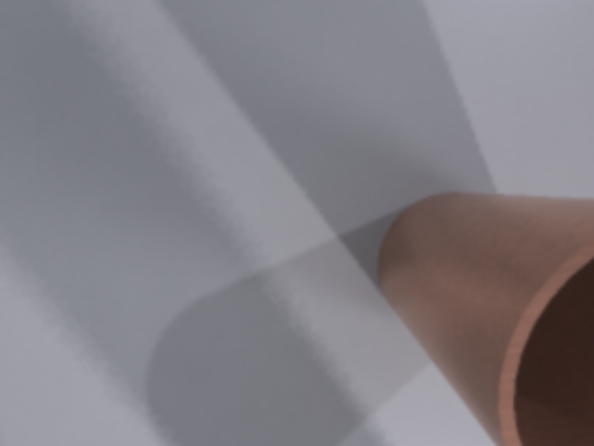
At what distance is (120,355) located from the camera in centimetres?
24.9

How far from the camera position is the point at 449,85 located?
10.10 inches

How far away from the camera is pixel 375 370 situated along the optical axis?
26.9 cm

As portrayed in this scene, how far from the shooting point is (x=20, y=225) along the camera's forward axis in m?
0.23

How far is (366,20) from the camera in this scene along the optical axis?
0.812 feet

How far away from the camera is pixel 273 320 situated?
0.26 metres

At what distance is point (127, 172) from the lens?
0.24 meters

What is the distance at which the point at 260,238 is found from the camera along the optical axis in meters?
0.25
